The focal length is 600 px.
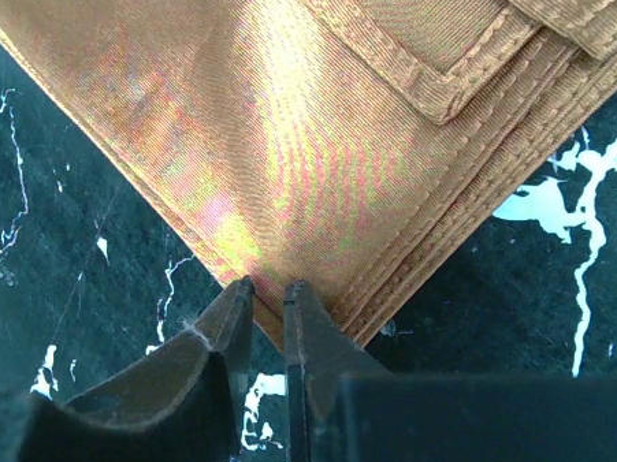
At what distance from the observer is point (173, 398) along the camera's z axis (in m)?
0.074

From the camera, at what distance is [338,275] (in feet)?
0.466

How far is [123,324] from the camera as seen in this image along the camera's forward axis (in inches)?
7.61

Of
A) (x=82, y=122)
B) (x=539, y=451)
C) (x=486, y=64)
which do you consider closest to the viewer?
(x=539, y=451)

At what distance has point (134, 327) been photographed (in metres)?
0.191

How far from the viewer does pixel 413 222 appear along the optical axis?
130 millimetres

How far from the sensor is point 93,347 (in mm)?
204

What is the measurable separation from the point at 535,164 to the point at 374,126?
0.035m

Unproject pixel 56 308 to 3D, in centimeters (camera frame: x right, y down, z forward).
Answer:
(-9.0, 2.8, 21.0)

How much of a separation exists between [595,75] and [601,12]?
0.011 metres

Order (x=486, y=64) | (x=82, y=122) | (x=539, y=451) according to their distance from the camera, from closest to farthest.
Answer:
(x=539, y=451) → (x=486, y=64) → (x=82, y=122)

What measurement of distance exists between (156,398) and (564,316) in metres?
0.087

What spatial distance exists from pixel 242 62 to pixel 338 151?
33 millimetres

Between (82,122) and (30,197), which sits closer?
(82,122)

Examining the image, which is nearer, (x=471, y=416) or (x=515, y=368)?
(x=471, y=416)

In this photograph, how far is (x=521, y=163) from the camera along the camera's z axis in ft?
0.387

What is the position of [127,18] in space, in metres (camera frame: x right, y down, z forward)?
(-0.049, -0.058, 0.159)

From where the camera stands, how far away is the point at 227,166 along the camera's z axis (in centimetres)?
15.3

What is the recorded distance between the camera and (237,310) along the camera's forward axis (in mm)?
120

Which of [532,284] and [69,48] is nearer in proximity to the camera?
[532,284]

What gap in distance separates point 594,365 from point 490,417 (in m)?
0.104

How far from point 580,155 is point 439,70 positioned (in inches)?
1.27

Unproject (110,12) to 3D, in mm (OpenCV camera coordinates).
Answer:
(-55, -60, 162)
